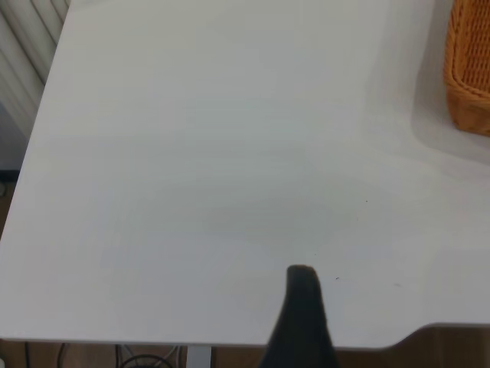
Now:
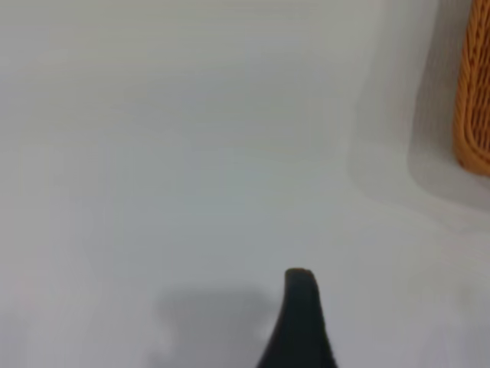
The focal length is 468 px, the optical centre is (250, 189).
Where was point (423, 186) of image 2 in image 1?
[424, 142]
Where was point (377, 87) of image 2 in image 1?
[384, 74]
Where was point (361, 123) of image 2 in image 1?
[372, 98]
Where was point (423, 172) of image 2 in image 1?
[424, 132]
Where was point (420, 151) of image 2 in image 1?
[421, 118]
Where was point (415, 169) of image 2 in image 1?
[417, 130]
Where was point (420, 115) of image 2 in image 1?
[420, 93]
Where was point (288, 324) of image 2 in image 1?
on the gripper
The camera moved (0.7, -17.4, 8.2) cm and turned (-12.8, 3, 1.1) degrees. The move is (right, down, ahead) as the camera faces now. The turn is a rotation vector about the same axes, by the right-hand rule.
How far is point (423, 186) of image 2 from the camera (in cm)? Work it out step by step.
Same point in image 1: (424, 142)
Lens distortion: small
With the camera's turn undone = (424, 142) rotated by (12.8, -3, -1.1) degrees = (402, 31)
Parallax in y = 31 − 186 = -155 px
Pixels from centre = 31 − 189 = -158 px
Depth = (focal length × move down − pixels from centre × move ahead) ÷ parallax = (468 × (-17.4) − (-158) × 8.2) ÷ (-155) = (-8143.2 − (-1295.6)) ÷ (-155) = -6847.6 ÷ (-155) = 44.2 cm
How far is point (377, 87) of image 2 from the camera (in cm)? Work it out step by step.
Same point in image 1: (384, 74)
Lens distortion: small
With the camera's turn undone = (384, 74) rotated by (12.8, -3, -1.1) degrees = (365, -45)
Parallax in y = -45 − 87 = -132 px
Pixels from centre = -45 − 189 = -234 px
Depth = (focal length × move down − pixels from centre × move ahead) ÷ parallax = (468 × (-17.4) − (-234) × 8.2) ÷ (-132) = (-8143.2 − (-1918.8)) ÷ (-132) = -6224.4 ÷ (-132) = 47.2 cm
